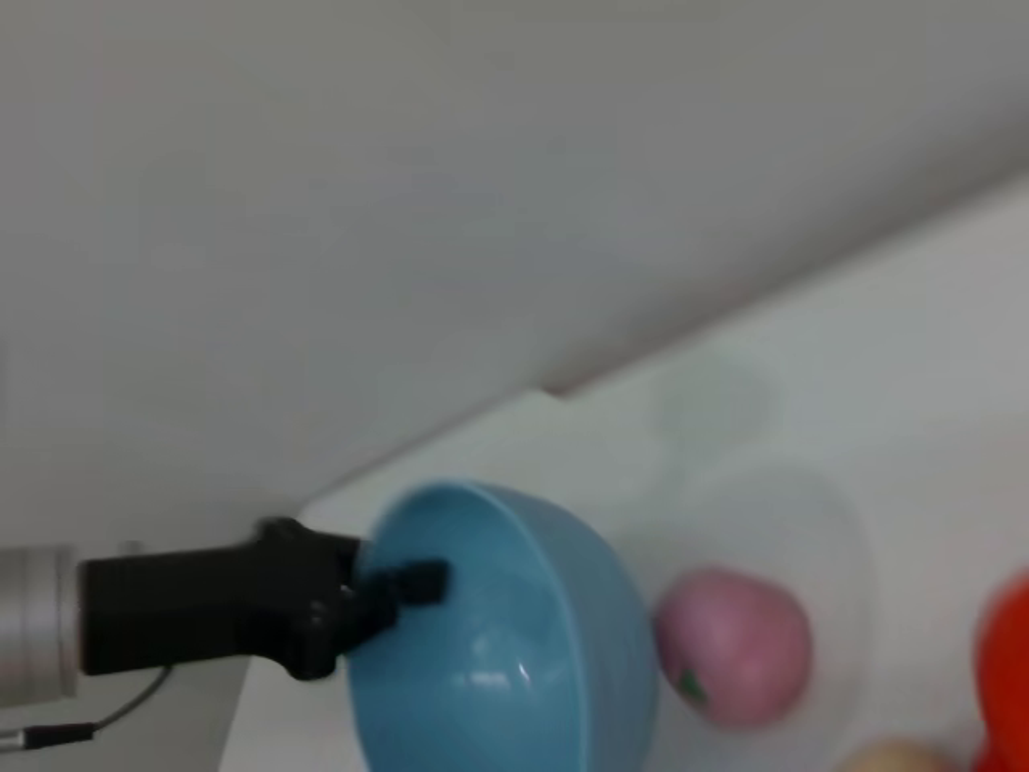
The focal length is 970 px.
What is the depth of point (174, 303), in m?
0.658
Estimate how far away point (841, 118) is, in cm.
43.9
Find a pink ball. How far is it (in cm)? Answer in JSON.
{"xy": [735, 645], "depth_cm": 36.8}
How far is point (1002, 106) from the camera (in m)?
0.422
